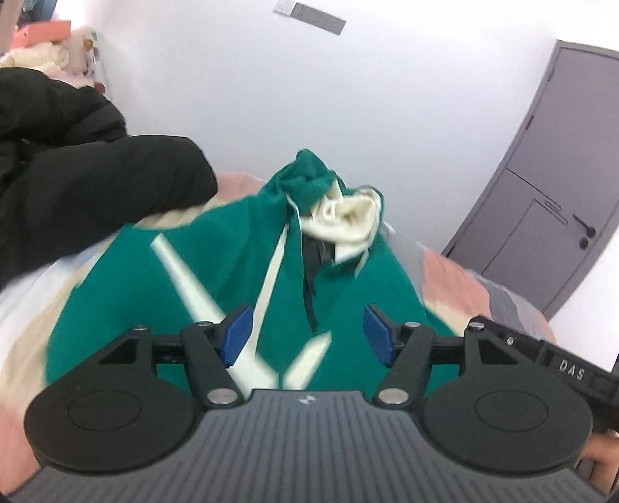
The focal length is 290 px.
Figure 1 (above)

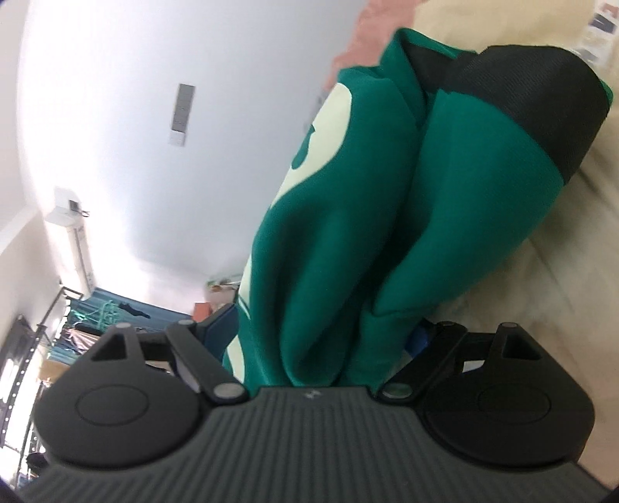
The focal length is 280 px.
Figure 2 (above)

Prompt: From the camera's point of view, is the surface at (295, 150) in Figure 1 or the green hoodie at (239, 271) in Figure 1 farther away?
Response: Of the green hoodie at (239, 271) in Figure 1 and the surface at (295, 150) in Figure 1, the more distant from the viewpoint is the surface at (295, 150) in Figure 1.

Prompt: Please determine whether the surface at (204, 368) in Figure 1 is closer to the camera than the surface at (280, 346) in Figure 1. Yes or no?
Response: yes

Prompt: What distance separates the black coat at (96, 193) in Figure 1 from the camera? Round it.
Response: The depth of the black coat at (96, 193) in Figure 1 is 29 centimetres.

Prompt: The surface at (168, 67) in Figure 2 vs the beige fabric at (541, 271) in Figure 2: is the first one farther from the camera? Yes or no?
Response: yes

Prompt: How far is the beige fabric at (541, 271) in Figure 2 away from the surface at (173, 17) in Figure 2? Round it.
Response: From the beige fabric at (541, 271) in Figure 2 to the surface at (173, 17) in Figure 2 it is 165 centimetres.

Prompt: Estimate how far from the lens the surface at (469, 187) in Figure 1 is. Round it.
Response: The estimated depth of the surface at (469, 187) in Figure 1 from the camera is 162 centimetres.

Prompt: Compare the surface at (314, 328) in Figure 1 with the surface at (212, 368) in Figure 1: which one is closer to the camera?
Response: Looking at the surface at (314, 328) in Figure 1 and the surface at (212, 368) in Figure 1, the camera sits closer to the surface at (212, 368) in Figure 1.

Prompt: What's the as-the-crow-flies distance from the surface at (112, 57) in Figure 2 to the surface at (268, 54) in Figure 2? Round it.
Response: The direct distance between the surface at (112, 57) in Figure 2 and the surface at (268, 54) in Figure 2 works out to 89 centimetres.

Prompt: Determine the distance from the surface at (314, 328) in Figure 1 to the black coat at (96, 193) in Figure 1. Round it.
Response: Measured point to point, the surface at (314, 328) in Figure 1 and the black coat at (96, 193) in Figure 1 are 33 centimetres apart.

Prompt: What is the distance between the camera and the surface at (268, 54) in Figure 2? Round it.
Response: Seen from the camera, the surface at (268, 54) in Figure 2 lies at a depth of 118 centimetres.

